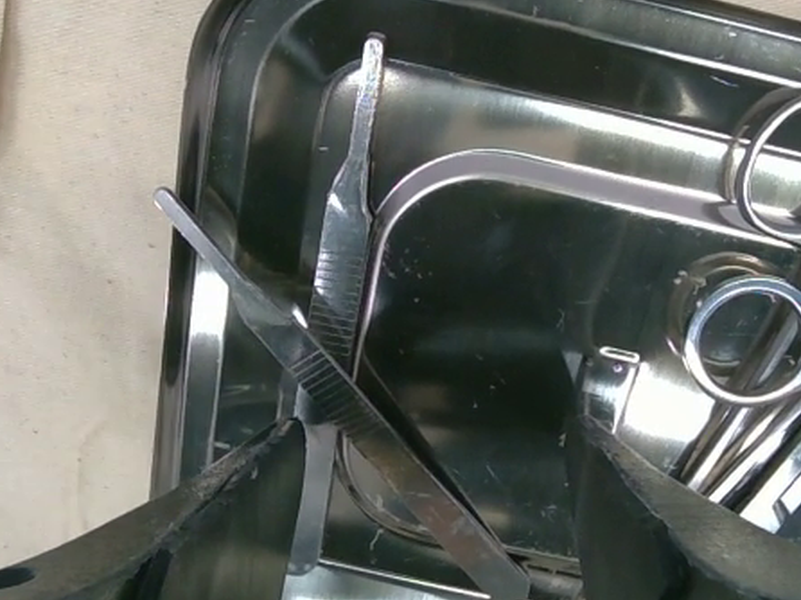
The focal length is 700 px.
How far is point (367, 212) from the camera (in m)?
0.143
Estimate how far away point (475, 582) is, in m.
0.172
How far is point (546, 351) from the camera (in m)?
0.152
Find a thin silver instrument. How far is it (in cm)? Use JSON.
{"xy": [273, 322], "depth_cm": 14.9}
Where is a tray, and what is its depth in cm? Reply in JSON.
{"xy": [600, 76], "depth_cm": 13.3}
